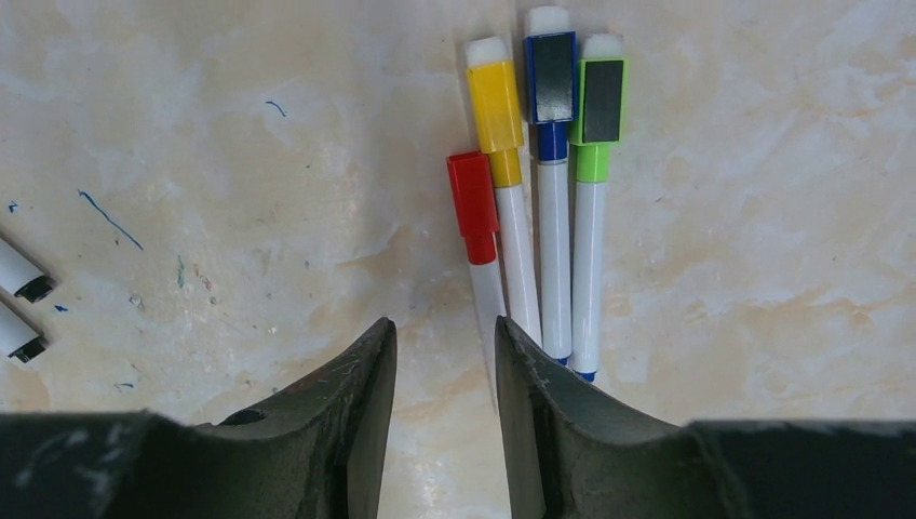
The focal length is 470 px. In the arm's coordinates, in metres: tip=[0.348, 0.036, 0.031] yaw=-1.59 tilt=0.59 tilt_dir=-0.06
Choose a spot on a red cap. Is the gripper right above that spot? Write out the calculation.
Red cap: pixel (469, 164)
Going straight down, the gripper lands at: (445, 309)
Error right in the image: about 0.007 m
Error up in the image: about 0.050 m
Image right, in the arm's axes = (cos(yaw), sin(yaw)) = (cos(-1.59), sin(-1.59)) = (-0.019, -1.000)
Image up, in the arm's axes = (-sin(yaw), cos(yaw)) = (1.000, -0.019)
Move = error right * image right + error up * image up = 0.007 * (-0.019, -1.000) + 0.050 * (1.000, -0.019) = (0.050, -0.008) m
Target = tip + move = (0.348, 0.036) + (0.050, -0.008) = (0.398, 0.028) m
Distance to move = sqrt(0.050^2 + (-0.008)^2) = 0.051 m
Lined up (within 0.02 m)? 0.051 >= 0.02, so no
